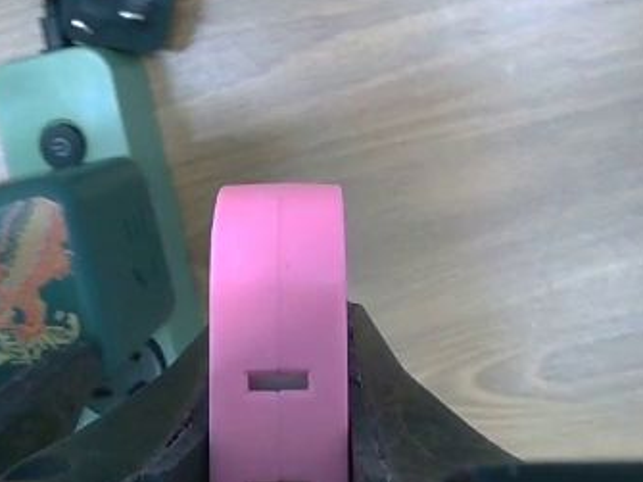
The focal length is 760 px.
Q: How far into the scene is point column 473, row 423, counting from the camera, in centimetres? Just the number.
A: 28.3
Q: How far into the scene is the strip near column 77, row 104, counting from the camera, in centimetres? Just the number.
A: 24.8
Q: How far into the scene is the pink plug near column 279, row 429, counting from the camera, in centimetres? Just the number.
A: 9.1
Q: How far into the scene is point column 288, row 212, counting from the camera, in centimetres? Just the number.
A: 10.0
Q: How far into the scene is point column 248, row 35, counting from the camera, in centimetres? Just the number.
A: 26.4
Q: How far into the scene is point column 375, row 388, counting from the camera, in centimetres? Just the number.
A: 10.2
